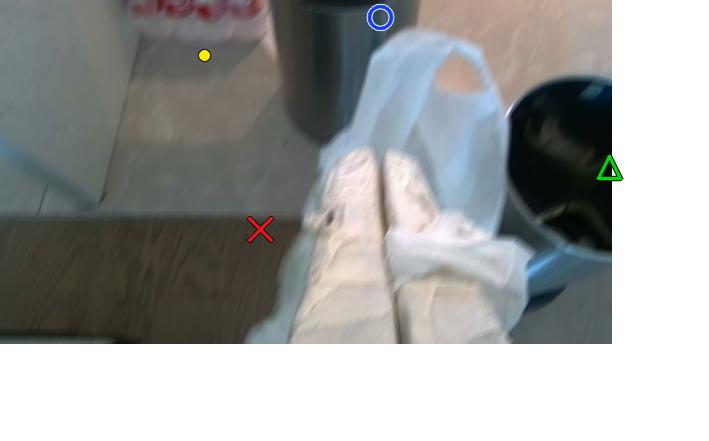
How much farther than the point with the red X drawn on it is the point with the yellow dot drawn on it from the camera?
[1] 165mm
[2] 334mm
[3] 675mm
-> [1]
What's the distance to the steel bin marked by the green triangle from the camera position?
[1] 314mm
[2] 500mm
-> [2]
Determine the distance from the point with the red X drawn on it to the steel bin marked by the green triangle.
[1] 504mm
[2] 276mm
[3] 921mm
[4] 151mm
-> [1]
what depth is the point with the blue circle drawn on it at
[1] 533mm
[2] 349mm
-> [1]
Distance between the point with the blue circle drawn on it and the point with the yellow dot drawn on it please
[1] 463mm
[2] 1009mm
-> [1]
